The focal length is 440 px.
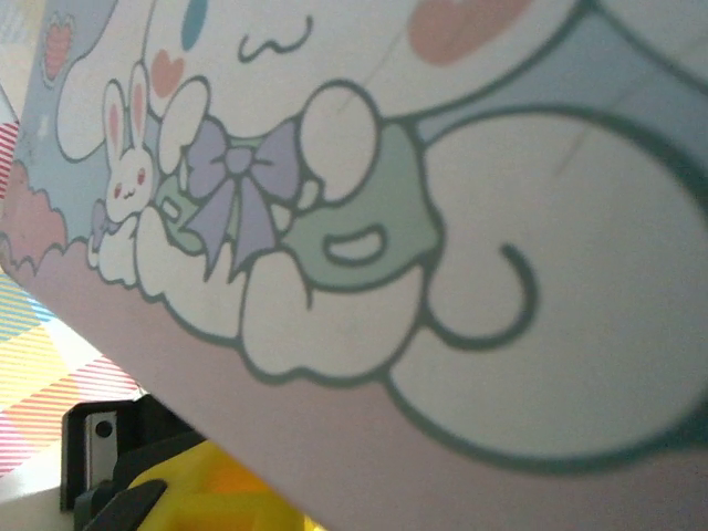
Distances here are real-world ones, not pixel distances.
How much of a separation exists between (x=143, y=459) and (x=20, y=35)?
1.426 ft

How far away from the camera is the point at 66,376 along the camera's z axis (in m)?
0.646

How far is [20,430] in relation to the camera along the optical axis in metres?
0.610

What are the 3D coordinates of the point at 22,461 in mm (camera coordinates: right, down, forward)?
(-467, 279, 617)

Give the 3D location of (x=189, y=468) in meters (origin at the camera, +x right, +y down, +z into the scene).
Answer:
(-0.025, 0.031, 0.067)

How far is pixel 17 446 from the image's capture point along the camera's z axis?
610mm

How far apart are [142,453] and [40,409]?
0.642m

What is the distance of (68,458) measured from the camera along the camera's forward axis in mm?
152

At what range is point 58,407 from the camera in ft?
2.107

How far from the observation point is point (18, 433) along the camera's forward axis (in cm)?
60.9

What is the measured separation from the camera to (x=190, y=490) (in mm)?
60

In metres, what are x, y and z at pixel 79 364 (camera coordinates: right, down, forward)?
(-0.411, 0.148, 0.656)

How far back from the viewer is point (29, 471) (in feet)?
2.050

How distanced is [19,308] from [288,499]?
693mm

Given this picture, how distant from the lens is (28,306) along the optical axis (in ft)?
1.963
